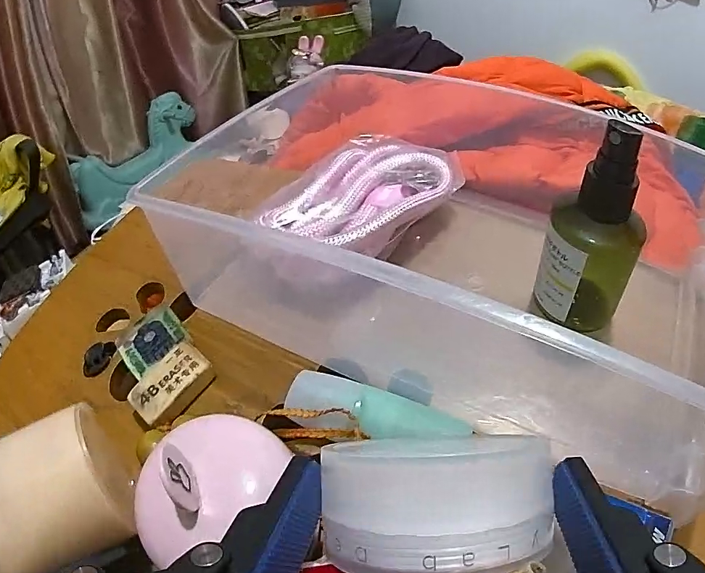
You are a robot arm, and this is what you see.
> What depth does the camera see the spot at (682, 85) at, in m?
1.182
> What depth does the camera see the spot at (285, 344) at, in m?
0.191
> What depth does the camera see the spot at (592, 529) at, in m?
0.070
